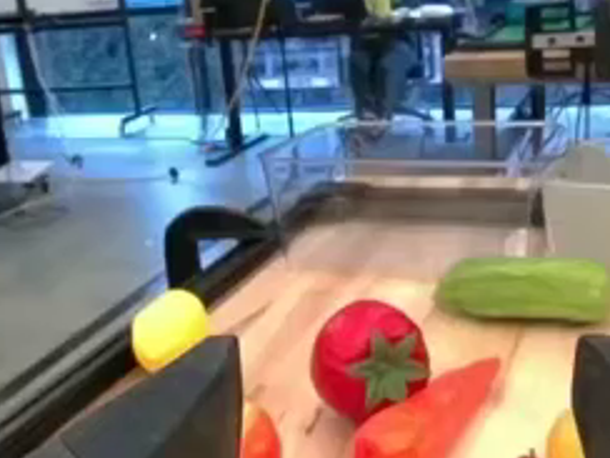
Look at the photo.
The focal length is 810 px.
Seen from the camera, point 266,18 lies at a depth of 4.13 m.
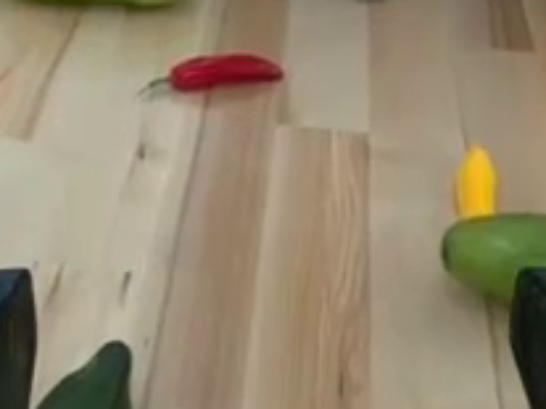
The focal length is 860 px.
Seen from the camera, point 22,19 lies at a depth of 0.45 m.
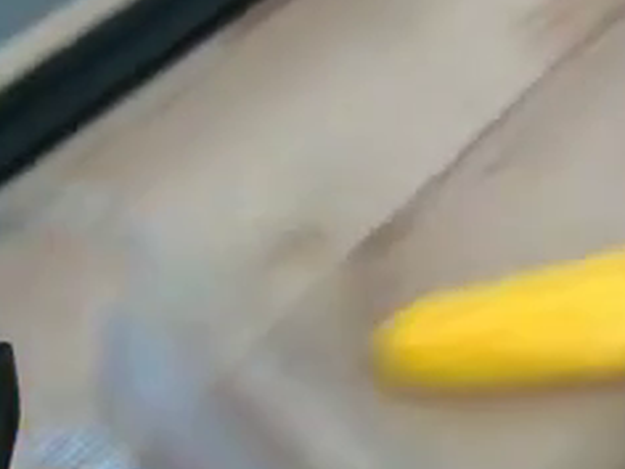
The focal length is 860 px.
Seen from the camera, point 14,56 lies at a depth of 0.29 m.
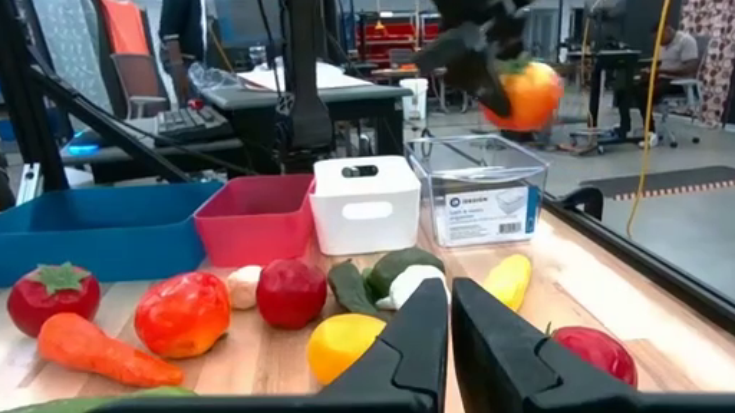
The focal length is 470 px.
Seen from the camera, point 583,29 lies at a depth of 4.13 m.
